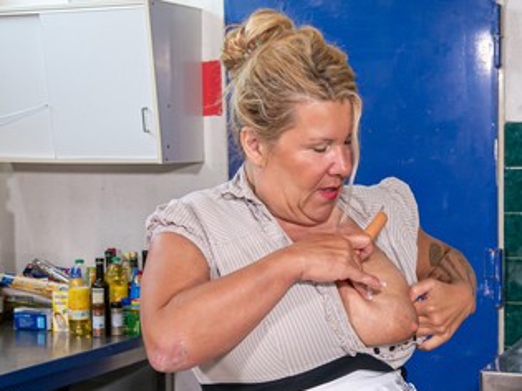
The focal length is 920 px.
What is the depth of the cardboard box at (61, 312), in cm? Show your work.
Edge pixels: (60, 285), (60, 333)
Real size ≈ 18.2 cm
Apparent size = 333 - 285 = 48 px
Distance from the camera = focal length · real size / apparent size = 920 · 18.2 / 48 = 348.8 cm
